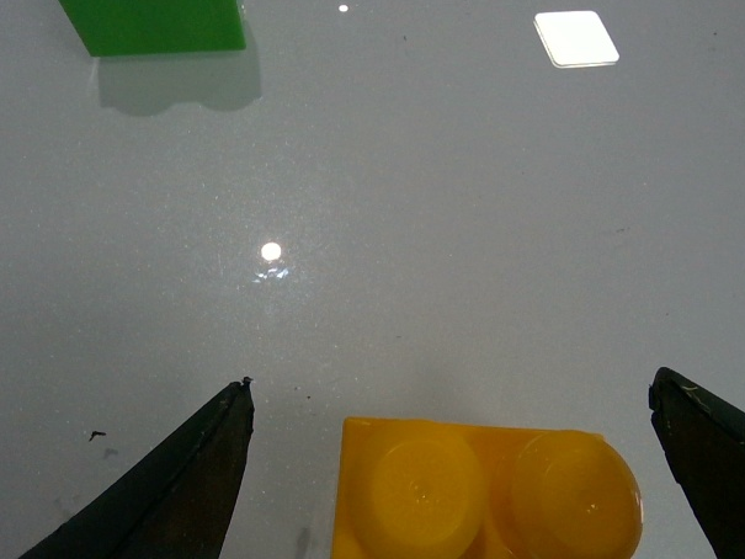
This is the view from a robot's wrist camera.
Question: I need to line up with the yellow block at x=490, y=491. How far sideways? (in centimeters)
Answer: right by 1.1 centimeters

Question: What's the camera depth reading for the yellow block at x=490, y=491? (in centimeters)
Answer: approx. 10.0 centimeters

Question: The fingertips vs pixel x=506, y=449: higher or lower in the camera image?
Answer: higher

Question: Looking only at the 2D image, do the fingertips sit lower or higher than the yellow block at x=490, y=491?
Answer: higher

